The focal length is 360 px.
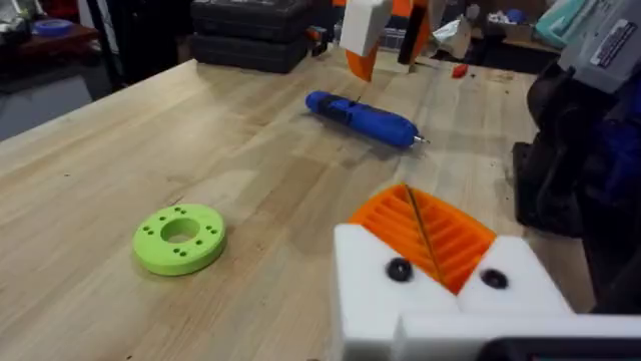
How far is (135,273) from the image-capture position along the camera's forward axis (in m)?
0.349

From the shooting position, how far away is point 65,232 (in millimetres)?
390

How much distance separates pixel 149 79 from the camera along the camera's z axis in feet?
2.454

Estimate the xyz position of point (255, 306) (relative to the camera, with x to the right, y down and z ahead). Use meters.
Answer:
(-0.055, 0.109, 0.326)

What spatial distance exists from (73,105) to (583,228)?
162.4 centimetres

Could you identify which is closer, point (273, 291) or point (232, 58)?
point (273, 291)

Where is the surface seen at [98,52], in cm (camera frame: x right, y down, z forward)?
(-141.2, -84.7, 234.9)

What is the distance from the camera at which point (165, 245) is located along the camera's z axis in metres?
0.354

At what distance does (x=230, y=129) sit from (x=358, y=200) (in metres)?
0.257

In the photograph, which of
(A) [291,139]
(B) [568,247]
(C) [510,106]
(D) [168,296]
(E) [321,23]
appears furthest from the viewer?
(E) [321,23]

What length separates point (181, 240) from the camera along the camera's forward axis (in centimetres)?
38.4

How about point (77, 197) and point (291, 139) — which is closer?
point (77, 197)

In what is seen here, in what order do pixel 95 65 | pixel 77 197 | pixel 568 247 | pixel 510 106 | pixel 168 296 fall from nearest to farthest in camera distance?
pixel 168 296 → pixel 568 247 → pixel 77 197 → pixel 510 106 → pixel 95 65

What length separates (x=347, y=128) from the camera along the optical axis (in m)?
0.606

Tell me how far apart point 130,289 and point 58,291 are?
0.207 ft

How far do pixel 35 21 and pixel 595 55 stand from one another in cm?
170.7

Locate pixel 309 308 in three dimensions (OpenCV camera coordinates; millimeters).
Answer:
(-7, 111, 327)

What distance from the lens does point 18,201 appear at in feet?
1.405

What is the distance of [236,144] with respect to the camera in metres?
0.553

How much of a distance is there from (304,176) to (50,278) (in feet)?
0.964

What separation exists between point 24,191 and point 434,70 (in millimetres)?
809

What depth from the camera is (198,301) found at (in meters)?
0.328

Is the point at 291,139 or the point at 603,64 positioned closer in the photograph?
the point at 603,64
